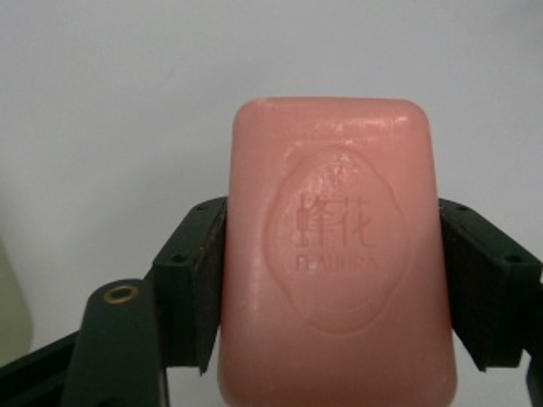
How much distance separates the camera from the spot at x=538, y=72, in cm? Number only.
23.5

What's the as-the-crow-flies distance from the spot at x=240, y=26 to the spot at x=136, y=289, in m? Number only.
0.218

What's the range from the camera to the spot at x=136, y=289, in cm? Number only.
6.9

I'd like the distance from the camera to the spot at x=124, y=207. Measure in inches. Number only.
7.3

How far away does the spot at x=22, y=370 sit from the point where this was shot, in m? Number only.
0.063

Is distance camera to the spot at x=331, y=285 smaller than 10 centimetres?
yes

